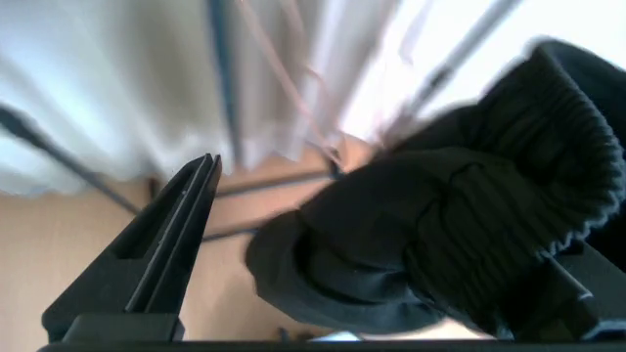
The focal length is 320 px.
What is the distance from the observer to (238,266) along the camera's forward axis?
1.196 metres

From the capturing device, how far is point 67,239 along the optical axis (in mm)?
1154

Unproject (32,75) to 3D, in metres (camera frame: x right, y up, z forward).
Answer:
(-0.565, 0.203, 0.652)

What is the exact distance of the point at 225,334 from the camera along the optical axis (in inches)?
42.94

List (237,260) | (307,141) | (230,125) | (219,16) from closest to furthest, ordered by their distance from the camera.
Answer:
1. (219,16)
2. (230,125)
3. (237,260)
4. (307,141)

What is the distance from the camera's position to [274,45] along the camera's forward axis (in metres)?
0.774

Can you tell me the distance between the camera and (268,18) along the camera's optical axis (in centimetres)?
67.2

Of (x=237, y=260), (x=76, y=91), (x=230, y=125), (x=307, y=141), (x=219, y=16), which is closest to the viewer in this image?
(x=219, y=16)

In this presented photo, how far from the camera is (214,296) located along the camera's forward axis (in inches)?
44.93

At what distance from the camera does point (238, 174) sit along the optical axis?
1.333 metres

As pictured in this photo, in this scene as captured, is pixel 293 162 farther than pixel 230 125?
Yes

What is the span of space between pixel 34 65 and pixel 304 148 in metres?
0.957

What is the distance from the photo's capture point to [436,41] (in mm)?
876

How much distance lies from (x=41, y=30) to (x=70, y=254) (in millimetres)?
859

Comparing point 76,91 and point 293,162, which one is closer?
point 76,91

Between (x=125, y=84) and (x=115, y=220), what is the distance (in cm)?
69.9

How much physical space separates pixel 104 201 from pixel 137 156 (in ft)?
0.908

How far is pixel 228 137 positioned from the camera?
3.436 feet

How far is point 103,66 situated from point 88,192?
790 mm

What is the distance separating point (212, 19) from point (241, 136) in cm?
47.2

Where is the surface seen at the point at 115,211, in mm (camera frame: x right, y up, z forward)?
(-733, -140, 1212)

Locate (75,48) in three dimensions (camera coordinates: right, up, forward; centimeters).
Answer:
(-46.3, 25.1, 63.3)
